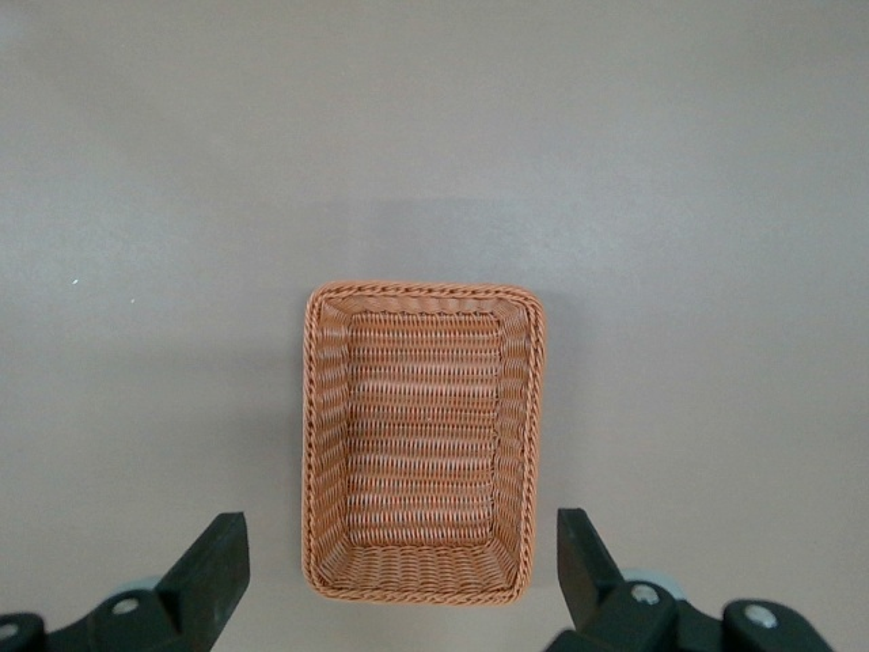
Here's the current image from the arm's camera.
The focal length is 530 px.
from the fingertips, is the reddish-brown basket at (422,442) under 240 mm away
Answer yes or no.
No.

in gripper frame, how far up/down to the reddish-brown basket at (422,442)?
120 mm down.

